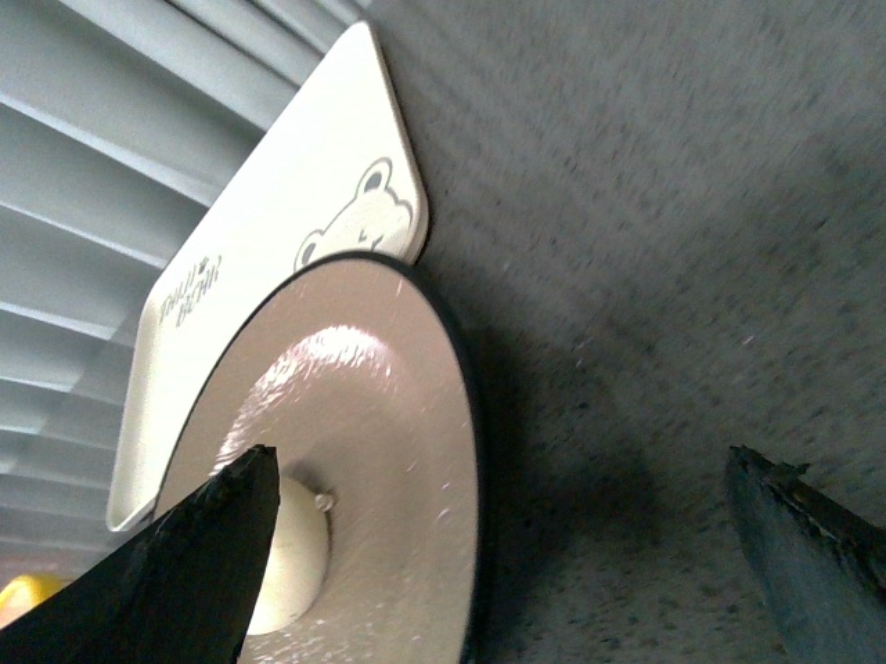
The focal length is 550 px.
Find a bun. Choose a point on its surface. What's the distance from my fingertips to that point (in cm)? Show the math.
Where the fingertips would meet: at (486, 462), depth: about 10.0 cm
Bun: at (294, 566), depth: about 19.5 cm
Forward = object depth - fingertip depth = 19.5 - 10.0 = 9.5 cm
Right of the fingertips: about -6.1 cm
Down from the fingertips: about 5.9 cm
Distance = sqrt(forward^2 + right^2 + down^2) = sqrt(9.5^2 + (-6.1)^2 + 5.9^2) = 12.7 cm
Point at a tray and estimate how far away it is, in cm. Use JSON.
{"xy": [277, 263], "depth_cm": 38.2}
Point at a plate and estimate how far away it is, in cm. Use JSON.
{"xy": [373, 417], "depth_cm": 21.4}
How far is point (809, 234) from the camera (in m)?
0.144
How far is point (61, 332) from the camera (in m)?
0.707
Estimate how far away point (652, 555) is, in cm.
14.5
